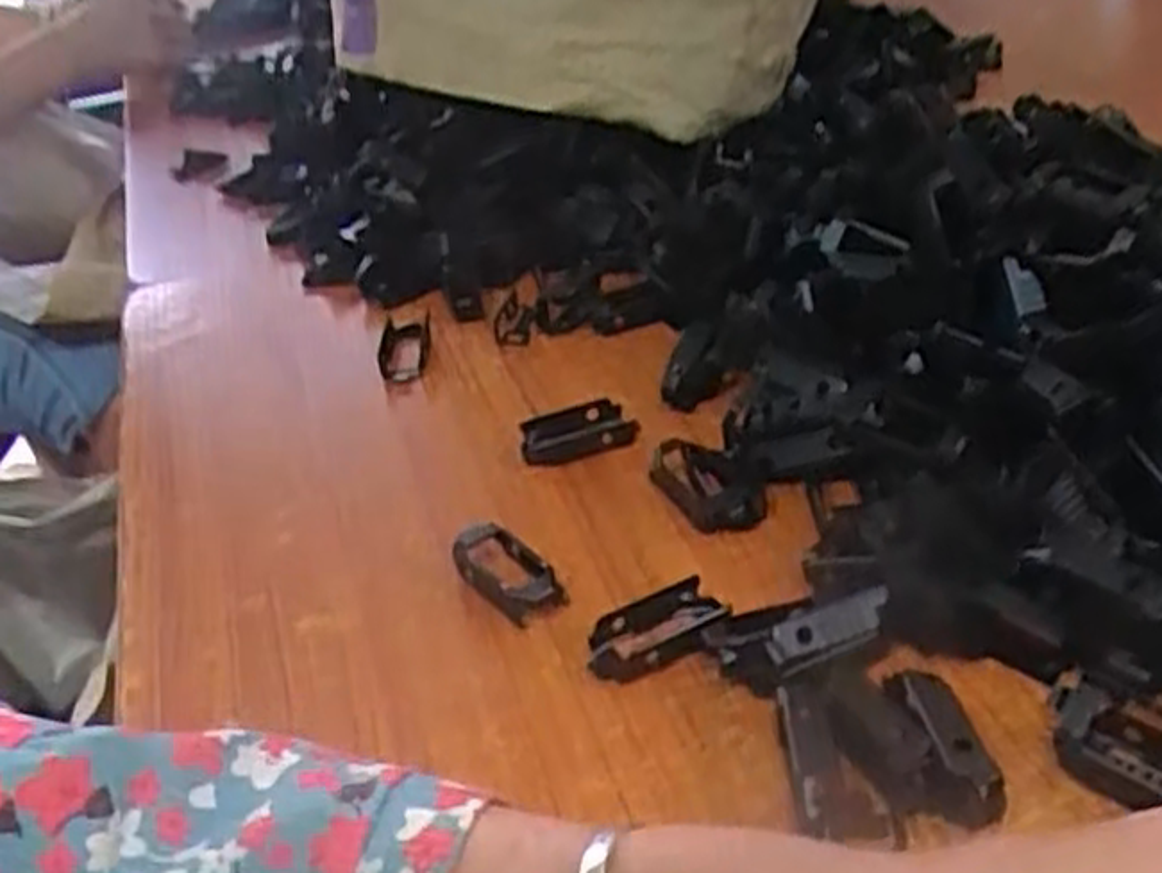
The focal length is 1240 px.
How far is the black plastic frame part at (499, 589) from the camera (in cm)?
45.0
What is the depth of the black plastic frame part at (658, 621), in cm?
41.8
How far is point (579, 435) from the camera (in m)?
0.518
